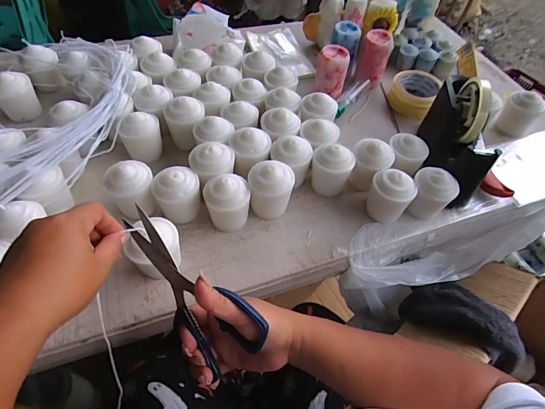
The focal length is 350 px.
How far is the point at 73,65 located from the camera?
1.810ft

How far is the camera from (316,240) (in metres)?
0.457

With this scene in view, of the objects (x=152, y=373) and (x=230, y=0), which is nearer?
(x=152, y=373)

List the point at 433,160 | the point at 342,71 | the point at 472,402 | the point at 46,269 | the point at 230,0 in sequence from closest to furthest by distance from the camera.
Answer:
1. the point at 46,269
2. the point at 472,402
3. the point at 433,160
4. the point at 342,71
5. the point at 230,0

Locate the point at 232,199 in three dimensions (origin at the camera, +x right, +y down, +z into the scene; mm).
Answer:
(-47, -6, 419)

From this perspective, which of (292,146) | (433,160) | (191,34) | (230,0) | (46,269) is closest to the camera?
(46,269)

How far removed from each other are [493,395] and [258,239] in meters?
0.291

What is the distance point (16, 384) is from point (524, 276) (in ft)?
2.237

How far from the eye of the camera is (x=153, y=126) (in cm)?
50.0

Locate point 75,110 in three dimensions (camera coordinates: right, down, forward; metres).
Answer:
(-0.273, -0.130, 0.490)

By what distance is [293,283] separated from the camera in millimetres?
448

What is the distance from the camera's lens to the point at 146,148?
50.2 cm

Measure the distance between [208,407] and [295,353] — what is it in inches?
10.70

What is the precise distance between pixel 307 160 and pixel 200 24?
1.191 feet

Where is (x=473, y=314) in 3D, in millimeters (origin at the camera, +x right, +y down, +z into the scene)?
(300, 163, 508)

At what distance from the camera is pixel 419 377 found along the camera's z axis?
1.014ft

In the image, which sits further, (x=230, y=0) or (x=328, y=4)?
(x=230, y=0)

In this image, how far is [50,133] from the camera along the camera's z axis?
449 mm

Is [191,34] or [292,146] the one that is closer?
[292,146]

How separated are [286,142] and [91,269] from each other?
0.287 meters

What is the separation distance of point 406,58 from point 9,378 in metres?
0.751

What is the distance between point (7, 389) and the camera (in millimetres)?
220

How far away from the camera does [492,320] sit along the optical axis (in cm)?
49.6
